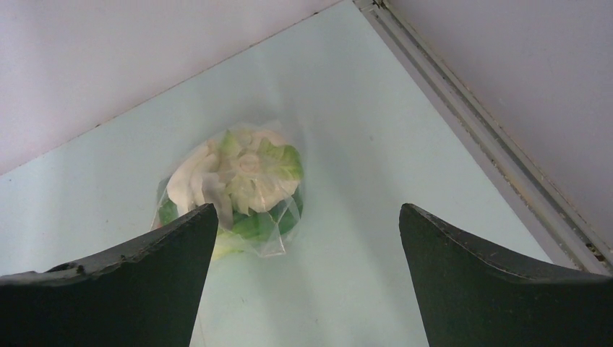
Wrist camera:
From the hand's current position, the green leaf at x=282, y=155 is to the left.
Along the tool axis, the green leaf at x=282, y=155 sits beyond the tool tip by 8 in.
